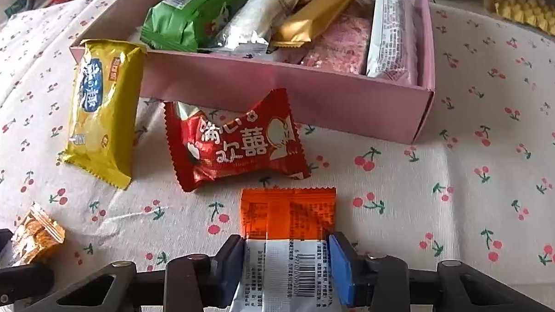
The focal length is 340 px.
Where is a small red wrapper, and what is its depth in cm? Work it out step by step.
Location: (260, 139)
Endpoints: (169, 148), (297, 132)
Apparent size = √((297 - 169)² + (148 - 132)²) = 129 px
Actual size ≈ 7.2 cm
Distance from the camera = focal length × actual size / apparent size = 340 × 7.2 / 129 = 19.0 cm
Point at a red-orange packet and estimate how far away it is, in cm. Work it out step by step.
Location: (272, 214)
Endpoints: (240, 213), (334, 213)
Apparent size = 334 - 240 = 94 px
Actual size ≈ 4.2 cm
Distance from the camera = focal length × actual size / apparent size = 340 × 4.2 / 94 = 15.2 cm
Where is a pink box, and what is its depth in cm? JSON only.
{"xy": [390, 110], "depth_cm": 18.5}
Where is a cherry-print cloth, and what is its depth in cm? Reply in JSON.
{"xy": [520, 179], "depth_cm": 18.1}
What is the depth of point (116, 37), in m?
0.254
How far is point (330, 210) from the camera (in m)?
0.153
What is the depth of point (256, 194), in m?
0.168
